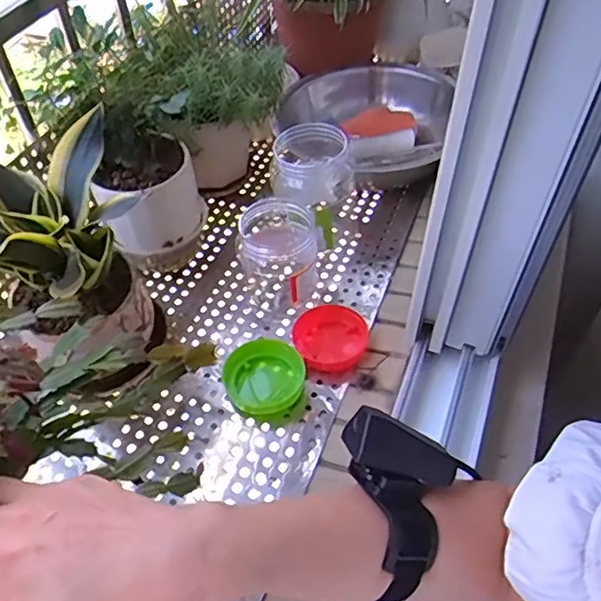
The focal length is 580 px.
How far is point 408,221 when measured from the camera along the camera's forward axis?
0.831m

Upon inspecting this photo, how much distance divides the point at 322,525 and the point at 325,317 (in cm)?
40.8

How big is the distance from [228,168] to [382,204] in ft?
0.779

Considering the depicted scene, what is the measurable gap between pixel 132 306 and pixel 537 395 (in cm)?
47.0

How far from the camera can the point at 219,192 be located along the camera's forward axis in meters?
0.883

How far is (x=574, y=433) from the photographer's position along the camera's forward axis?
0.343 meters

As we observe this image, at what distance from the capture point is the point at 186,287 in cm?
77.9

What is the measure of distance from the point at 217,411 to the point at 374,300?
24.3 centimetres

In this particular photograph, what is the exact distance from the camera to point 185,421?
0.642m

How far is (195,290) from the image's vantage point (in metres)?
0.774

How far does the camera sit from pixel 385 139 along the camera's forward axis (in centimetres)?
90.7

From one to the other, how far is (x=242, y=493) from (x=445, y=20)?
0.909m

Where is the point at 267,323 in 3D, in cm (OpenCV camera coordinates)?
(-4.1, 2.9, 72.6)

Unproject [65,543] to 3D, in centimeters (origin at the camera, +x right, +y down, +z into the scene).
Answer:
(-11.1, 11.4, 27.3)

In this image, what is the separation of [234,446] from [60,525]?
34.0cm

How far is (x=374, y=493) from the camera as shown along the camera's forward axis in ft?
1.146

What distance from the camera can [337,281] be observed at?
0.774 metres

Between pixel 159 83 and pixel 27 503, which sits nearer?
pixel 27 503

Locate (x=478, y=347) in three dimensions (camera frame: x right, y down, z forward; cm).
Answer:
(19.5, 5.2, 63.6)

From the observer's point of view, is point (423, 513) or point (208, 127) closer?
point (423, 513)

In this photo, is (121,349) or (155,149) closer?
(121,349)

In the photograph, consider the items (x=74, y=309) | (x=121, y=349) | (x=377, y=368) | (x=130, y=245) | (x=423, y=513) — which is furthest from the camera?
(x=130, y=245)

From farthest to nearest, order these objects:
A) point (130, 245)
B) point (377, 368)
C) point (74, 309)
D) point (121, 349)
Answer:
point (130, 245)
point (377, 368)
point (121, 349)
point (74, 309)
